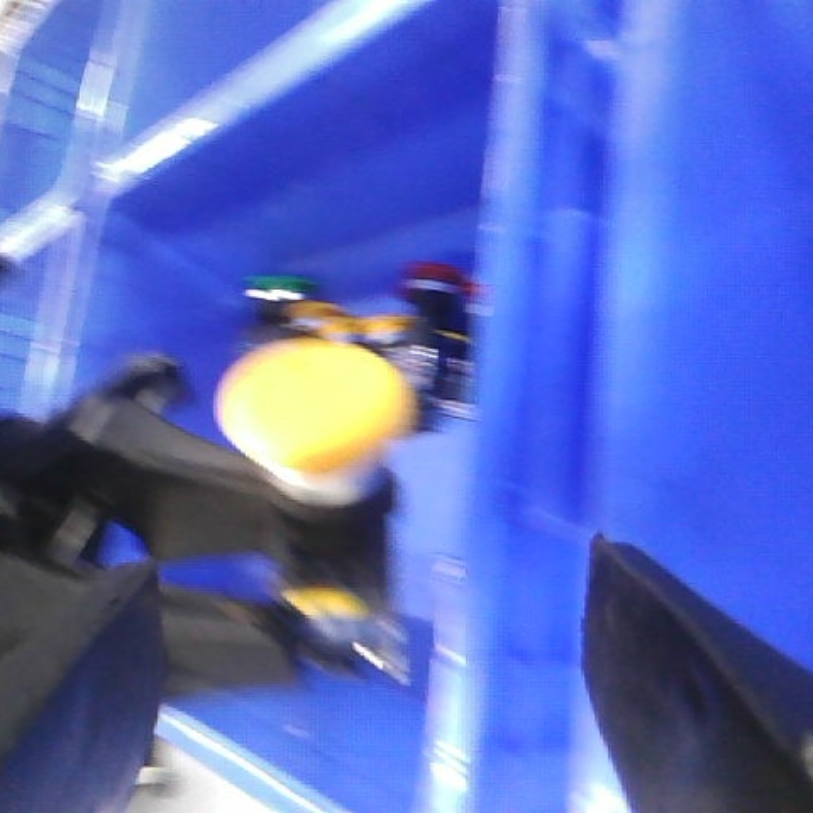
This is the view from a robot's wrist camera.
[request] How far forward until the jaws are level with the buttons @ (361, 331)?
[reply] 42.8 cm along the approach axis.
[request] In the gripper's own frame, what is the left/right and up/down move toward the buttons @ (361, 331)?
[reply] It's 0.2 cm left and 8.7 cm down in the gripper's frame.
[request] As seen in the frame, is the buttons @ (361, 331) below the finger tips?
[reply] No.
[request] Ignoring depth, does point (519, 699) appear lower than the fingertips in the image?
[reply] Yes.
